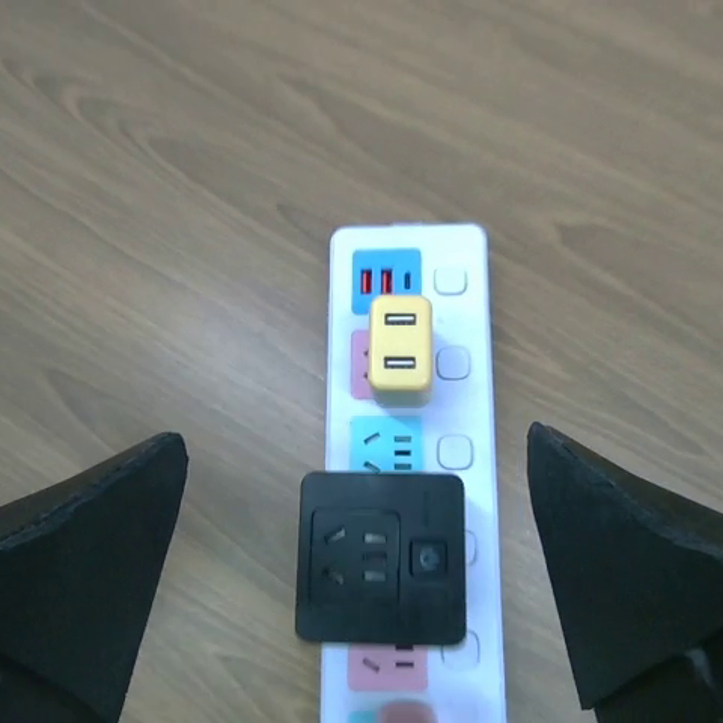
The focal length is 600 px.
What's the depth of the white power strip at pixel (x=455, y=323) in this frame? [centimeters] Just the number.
28.5
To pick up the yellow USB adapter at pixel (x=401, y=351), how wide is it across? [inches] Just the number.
1.0
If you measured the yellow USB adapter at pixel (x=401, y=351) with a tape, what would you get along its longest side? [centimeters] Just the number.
4.8
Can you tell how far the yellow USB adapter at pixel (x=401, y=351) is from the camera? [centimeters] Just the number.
23.8
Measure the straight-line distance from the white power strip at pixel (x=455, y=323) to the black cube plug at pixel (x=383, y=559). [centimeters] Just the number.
12.3
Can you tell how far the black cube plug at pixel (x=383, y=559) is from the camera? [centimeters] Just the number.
20.6
